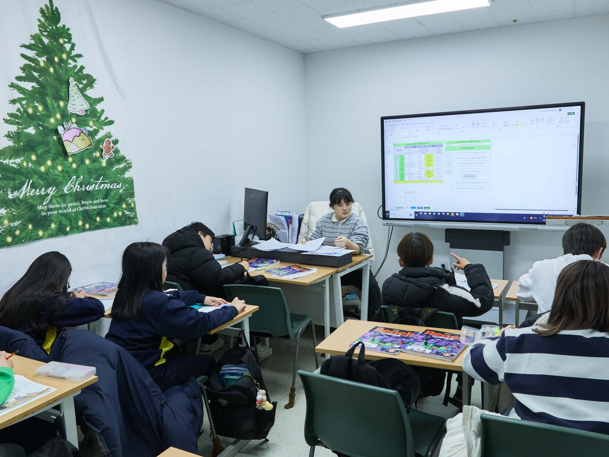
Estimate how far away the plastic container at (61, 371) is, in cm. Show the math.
Endpoints: (38, 367), (95, 375)
Physical size ≈ 22.5 cm
Size in the image = √((95 - 38)² + (375 - 367)²) = 58 px
Focal length ≈ 470 px
Depth = focal length · physical size / size in the image = 470 · 22.5 / 58 = 182.3 cm
